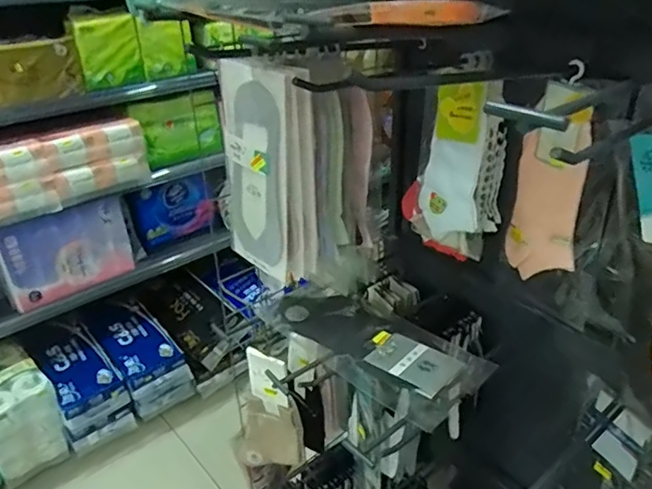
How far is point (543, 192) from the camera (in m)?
0.554
